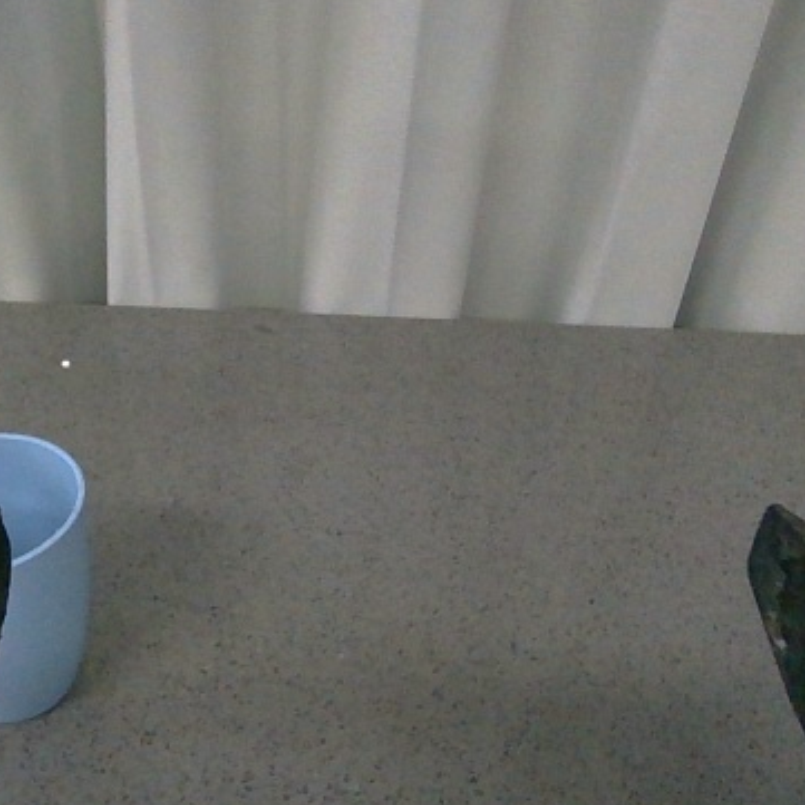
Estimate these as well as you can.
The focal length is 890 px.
1. Is the cup at pixel (18, 471) on the gripper's right or left side?
left
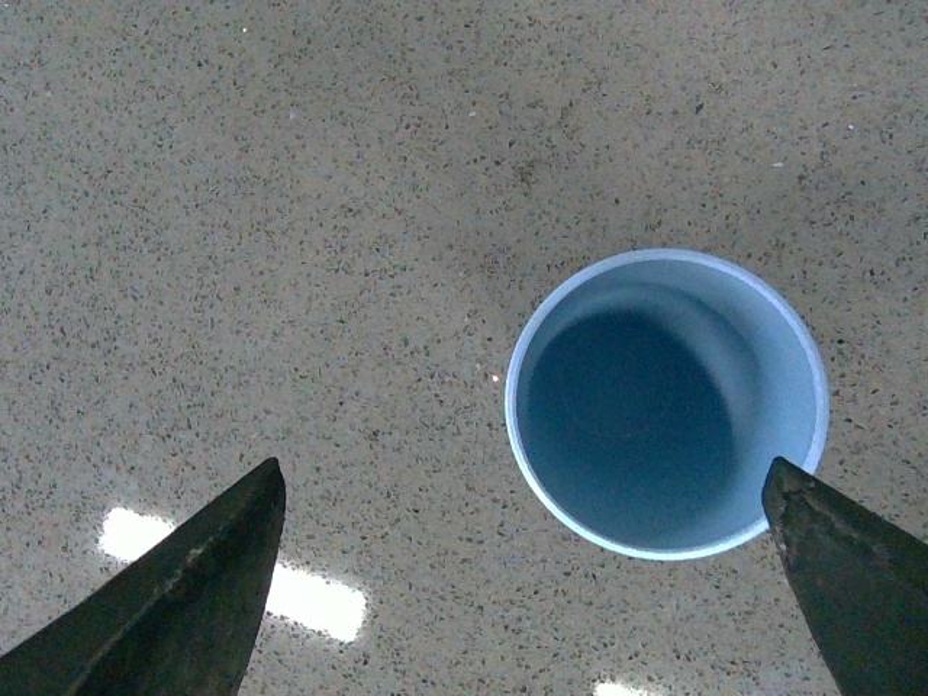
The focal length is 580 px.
2. Is the blue cup at pixel (664, 373) on the gripper's right or left side?
right
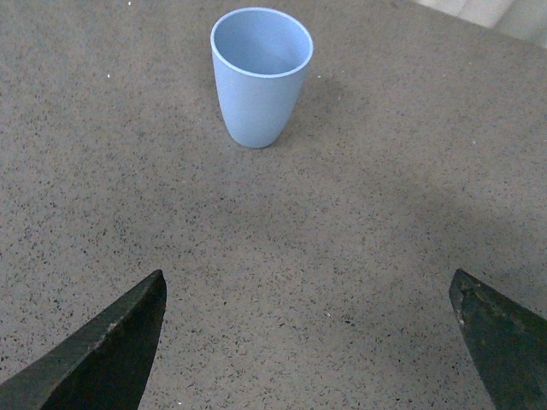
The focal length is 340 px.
3. Is the blue cup at pixel (262, 47) on the gripper's right or left side?
left
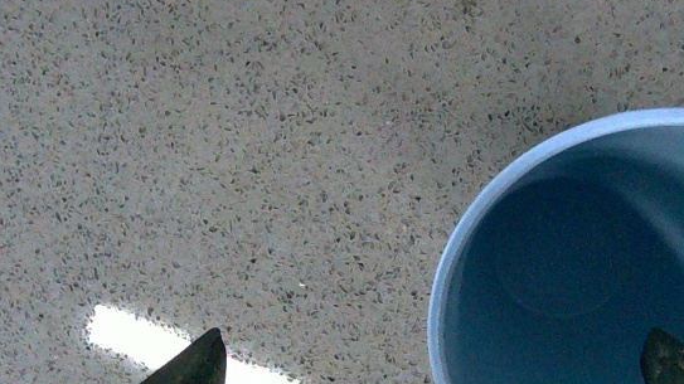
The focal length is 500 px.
4. Is the blue cup at pixel (638, 223) on the gripper's right or left side?
right
